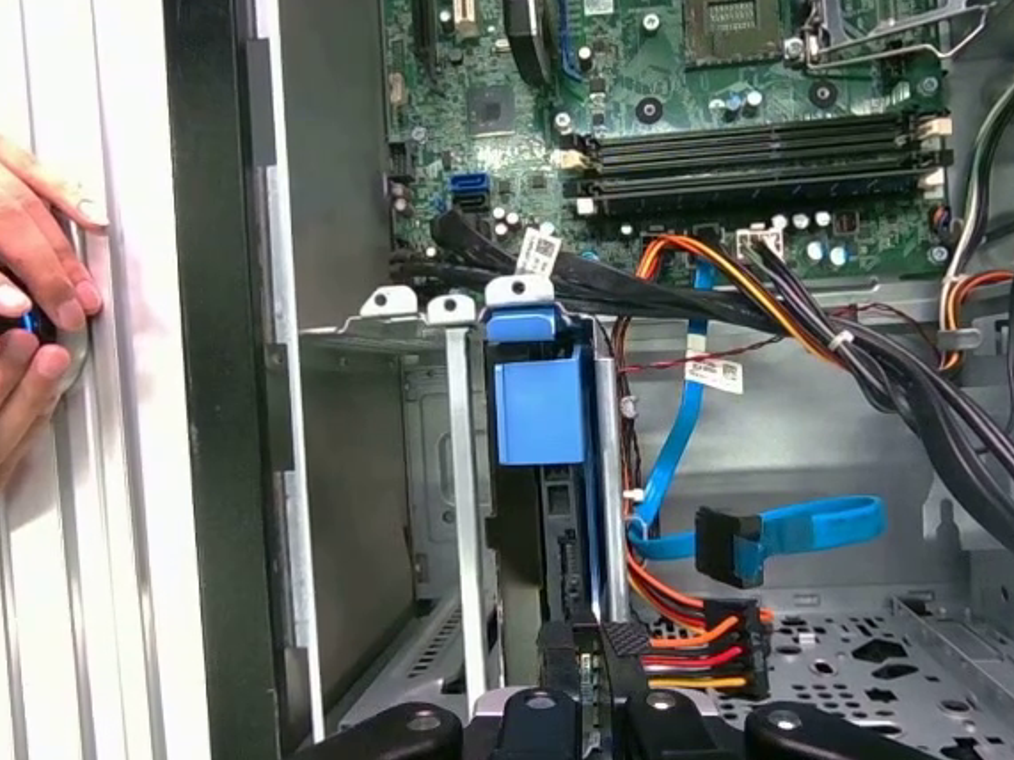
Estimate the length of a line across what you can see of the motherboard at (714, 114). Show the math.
Actual size ≈ 24.2 cm
Edge pixels: (388, 114), (943, 114)
Apparent size = 943 − 388 = 555 px
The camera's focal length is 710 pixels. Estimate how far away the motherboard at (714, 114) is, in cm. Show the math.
Distance from the camera = focal length × actual size ÷ apparent size = 710 × 24.2 ÷ 555 = 31.0 cm
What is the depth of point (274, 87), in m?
0.176
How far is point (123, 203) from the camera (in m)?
0.365
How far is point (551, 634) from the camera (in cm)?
15.6
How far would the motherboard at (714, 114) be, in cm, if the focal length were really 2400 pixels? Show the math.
Distance from the camera = focal length × actual size ÷ apparent size = 2400 × 24.2 ÷ 555 = 104.6 cm
